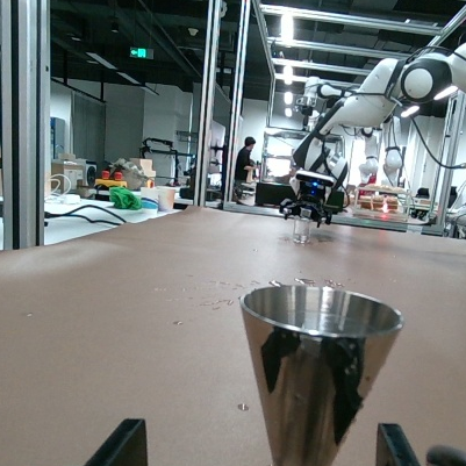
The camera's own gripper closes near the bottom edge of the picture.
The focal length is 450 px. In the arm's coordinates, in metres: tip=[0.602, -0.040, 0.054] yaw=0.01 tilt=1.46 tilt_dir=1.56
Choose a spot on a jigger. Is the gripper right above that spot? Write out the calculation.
Jigger: pixel (321, 343)
Going straight down, the gripper lands at: (261, 449)
Gap right in the picture ≈ 0.013 m
Gap up in the picture ≈ -0.042 m (measured in the arm's xy plane; from this camera angle, the point appears above the landing spot)
Picture right, in the arm's axes = (cos(yaw), sin(yaw)) = (cos(0.01), sin(0.01)) = (1.000, 0.010)
Picture up, in the arm's axes = (-sin(yaw), cos(yaw)) = (-0.010, 1.000)
Move = gap right × picture right + gap up × picture up = 0.013 × (1.000, 0.010) + (-0.042) × (-0.010, 1.000) = (0.013, -0.042) m
New position = tip + move = (0.602, -0.040) + (0.013, -0.042) = (0.615, -0.082) m
Length of the move = √(0.013² + (-0.042)²) = 0.044 m
Lined up (within 0.02 m)? 0.044 ≥ 0.02, so no
